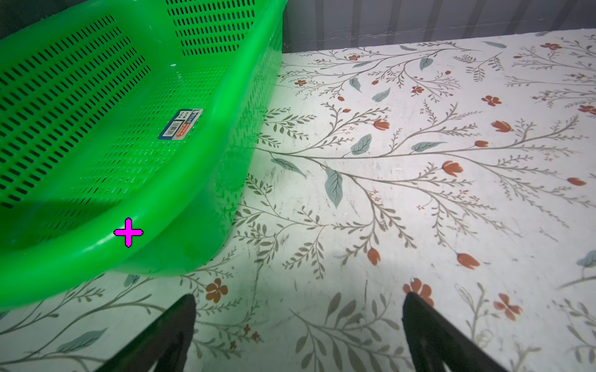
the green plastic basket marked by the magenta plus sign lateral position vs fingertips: 6 cm left
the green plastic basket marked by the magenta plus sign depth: 7 cm
